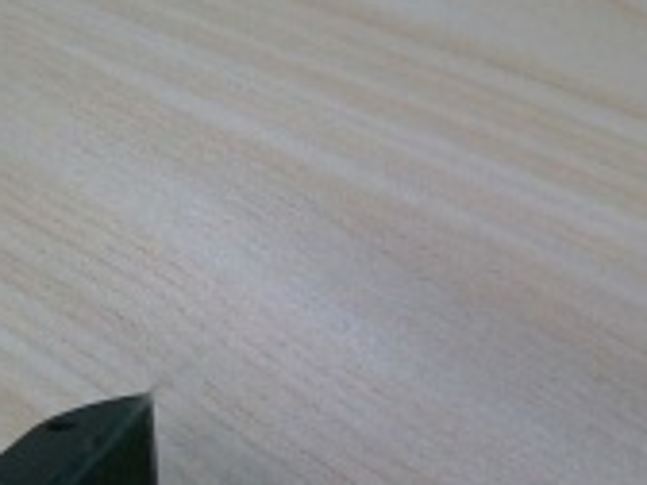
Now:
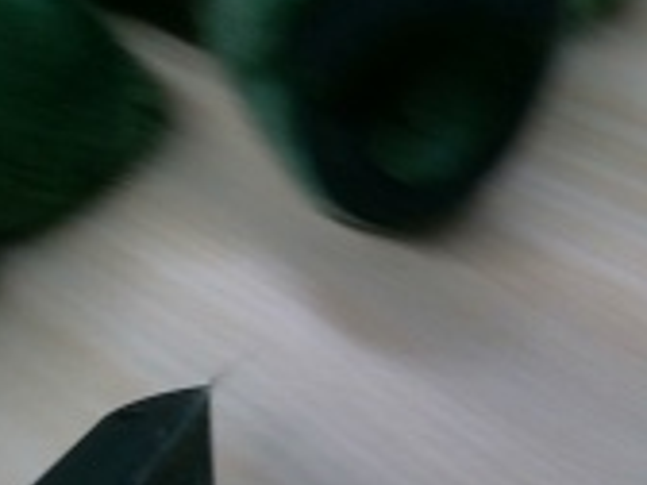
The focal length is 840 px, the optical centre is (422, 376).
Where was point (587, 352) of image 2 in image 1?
[460, 316]
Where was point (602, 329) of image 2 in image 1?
[477, 290]
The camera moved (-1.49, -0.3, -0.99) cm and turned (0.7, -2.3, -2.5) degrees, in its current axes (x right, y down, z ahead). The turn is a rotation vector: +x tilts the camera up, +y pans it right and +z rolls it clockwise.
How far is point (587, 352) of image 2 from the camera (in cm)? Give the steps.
In image 1: (460, 316)
Lens distortion: small
Without the rotation = (460, 316) rotated by (-0.7, 2.3, 2.5) degrees = (496, 329)
Parallax in x = 496 − 587 = -91 px
Pixels from centre = 496 − 422 = 74 px
Depth = (focal length × move right − pixels from centre × move ahead) / parallax = (840 × (-1.49) − 74 × (-0.99)) / (-91) = (-1251.6 − (-73.26)) / (-91) = -1178.34 / (-91) = 12.9 cm
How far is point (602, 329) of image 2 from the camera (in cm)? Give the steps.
In image 1: (477, 290)
Lens distortion: small
Without the rotation = (477, 290) rotated by (-0.7, 2.3, 2.5) degrees = (514, 303)
Parallax in x = 514 − 602 = -88 px
Pixels from centre = 514 − 422 = 92 px
Depth = (focal length × move right − pixels from centre × move ahead) / parallax = (840 × (-1.49) − 92 × (-0.99)) / (-88) = (-1251.6 − (-91.08)) / (-88) = -1160.52 / (-88) = 13.2 cm
